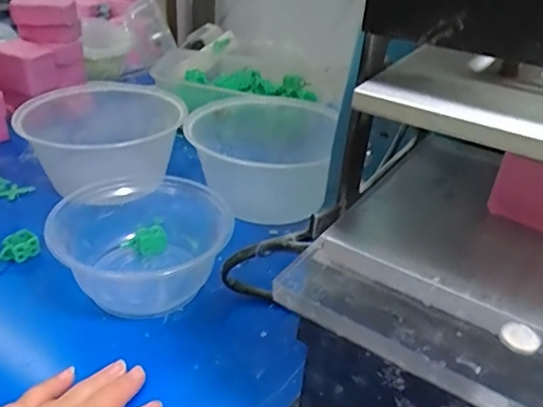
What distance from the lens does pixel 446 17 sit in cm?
16.1

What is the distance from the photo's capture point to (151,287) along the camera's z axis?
369 millimetres

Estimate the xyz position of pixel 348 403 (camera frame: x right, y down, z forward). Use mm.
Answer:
(41, 107, 274)

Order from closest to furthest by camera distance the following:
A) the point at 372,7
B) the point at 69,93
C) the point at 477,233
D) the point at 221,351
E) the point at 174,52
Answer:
the point at 372,7 < the point at 477,233 < the point at 221,351 < the point at 69,93 < the point at 174,52

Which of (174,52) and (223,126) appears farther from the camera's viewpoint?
(174,52)

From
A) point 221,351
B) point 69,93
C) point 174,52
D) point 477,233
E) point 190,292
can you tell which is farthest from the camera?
point 174,52

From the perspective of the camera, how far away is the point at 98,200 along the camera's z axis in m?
0.41

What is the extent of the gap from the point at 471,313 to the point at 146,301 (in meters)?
0.25

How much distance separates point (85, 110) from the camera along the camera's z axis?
592 mm

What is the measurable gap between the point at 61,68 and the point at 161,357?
433 millimetres

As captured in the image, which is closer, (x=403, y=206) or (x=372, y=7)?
(x=372, y=7)

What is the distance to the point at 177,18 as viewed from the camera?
0.92 m

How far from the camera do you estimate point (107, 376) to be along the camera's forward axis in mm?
314

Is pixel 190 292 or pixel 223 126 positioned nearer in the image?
pixel 190 292

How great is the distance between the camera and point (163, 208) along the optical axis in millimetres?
471

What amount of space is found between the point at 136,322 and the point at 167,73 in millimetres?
450

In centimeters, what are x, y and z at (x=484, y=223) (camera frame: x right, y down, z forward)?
(9.4, 0.9, 23.3)

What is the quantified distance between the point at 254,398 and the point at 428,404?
118mm

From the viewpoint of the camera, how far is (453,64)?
209 mm

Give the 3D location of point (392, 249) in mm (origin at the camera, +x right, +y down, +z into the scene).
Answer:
(50, 19, 214)

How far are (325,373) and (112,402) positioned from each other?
0.13 m

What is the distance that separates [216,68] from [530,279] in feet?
2.06

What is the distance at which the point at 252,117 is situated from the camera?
0.57m
